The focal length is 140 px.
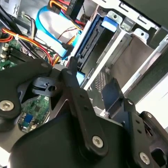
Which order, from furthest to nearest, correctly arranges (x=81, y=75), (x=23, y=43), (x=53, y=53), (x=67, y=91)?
(x=53, y=53)
(x=23, y=43)
(x=81, y=75)
(x=67, y=91)

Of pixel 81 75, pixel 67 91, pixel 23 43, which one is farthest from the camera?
pixel 23 43

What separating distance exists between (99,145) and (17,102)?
0.149ft

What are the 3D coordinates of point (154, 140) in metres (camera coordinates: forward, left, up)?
(0.099, -0.050, -0.041)

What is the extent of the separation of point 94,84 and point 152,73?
120 millimetres

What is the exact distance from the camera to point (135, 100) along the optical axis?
179 mm

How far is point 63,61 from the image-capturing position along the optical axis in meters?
0.272

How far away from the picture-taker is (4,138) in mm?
61

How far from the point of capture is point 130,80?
17.3 cm

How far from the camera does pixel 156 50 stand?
0.150 meters

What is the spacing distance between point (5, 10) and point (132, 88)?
249mm

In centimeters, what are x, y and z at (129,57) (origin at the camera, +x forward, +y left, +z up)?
(26.1, -8.6, 4.9)

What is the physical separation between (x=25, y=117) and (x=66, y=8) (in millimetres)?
378

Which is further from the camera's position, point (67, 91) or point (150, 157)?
point (67, 91)

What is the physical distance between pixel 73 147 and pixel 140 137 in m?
0.042

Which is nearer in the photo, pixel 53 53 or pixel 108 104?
pixel 108 104

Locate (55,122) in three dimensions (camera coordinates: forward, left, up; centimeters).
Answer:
(7.3, 1.5, -2.0)

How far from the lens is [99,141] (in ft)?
0.214

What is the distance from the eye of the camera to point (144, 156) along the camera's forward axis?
0.226 ft

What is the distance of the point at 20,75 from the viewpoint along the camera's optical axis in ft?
0.287

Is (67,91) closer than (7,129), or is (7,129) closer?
(7,129)

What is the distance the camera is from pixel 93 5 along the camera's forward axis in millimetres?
269

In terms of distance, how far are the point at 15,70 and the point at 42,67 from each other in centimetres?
2.2
